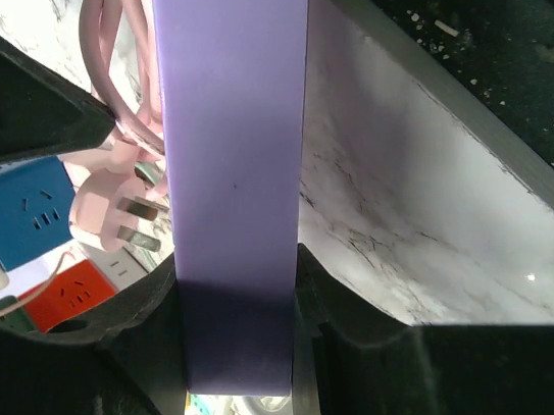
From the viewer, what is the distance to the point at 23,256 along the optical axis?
0.855 ft

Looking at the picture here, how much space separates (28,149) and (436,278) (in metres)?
0.145

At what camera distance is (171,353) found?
0.318 feet

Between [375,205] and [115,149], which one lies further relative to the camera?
[115,149]

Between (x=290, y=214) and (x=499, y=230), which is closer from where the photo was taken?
(x=290, y=214)

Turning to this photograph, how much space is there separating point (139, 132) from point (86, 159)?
2.8 centimetres

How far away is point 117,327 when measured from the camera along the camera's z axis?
70 mm

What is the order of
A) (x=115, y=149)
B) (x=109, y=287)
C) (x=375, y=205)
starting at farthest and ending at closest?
(x=109, y=287), (x=115, y=149), (x=375, y=205)

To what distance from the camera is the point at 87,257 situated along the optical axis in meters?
0.376

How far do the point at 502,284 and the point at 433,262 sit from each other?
21mm

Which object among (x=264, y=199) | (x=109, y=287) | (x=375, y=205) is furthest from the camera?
(x=109, y=287)

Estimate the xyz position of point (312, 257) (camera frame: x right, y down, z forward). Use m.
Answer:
(0.011, 0.015, 0.124)

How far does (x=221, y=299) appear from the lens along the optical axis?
0.103 metres

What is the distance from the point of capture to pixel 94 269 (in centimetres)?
35.9

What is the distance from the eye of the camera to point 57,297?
1.077 feet

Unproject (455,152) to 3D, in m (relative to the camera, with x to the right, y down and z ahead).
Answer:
(0.050, -0.016, 0.113)

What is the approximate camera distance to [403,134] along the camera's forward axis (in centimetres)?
12.2

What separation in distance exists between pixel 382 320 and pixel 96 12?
0.149 metres

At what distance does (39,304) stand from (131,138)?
0.756 ft

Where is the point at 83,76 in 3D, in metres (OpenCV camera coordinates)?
(-0.127, -0.086, 0.256)

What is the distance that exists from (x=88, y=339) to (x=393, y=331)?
5.1 centimetres

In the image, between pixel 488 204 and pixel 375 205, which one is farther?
pixel 375 205

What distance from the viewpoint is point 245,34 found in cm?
7.8
